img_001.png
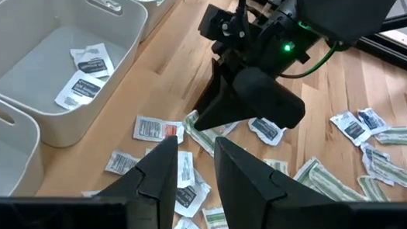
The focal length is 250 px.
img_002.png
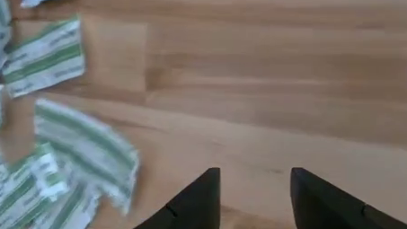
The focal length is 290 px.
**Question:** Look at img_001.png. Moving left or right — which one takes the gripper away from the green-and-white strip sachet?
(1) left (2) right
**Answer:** 1

